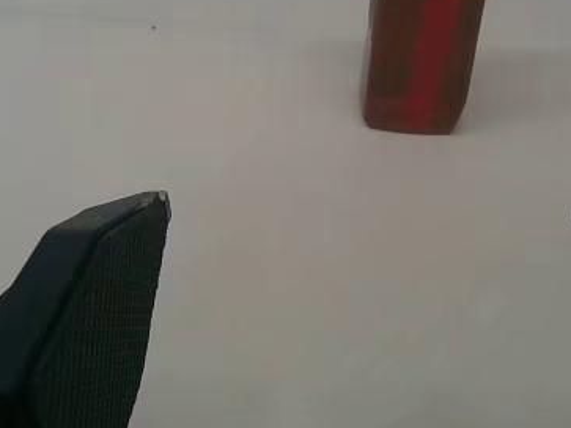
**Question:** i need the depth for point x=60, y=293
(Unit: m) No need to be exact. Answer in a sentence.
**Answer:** The depth of point x=60, y=293 is 0.07 m.

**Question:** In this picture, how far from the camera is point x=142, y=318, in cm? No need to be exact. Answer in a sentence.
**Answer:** Point x=142, y=318 has a depth from the camera of 9 cm.

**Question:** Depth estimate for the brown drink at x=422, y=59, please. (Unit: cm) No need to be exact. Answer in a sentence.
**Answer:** The depth of the brown drink at x=422, y=59 is 24 cm.

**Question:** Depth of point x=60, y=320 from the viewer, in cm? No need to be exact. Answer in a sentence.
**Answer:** Along the camera's viewing axis, point x=60, y=320 is 7 cm out.

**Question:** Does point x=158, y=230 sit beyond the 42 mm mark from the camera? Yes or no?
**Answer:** Yes

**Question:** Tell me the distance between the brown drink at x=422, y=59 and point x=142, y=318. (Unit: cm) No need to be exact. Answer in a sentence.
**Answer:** distance from the brown drink at x=422, y=59 to point x=142, y=318 is roughly 18 cm

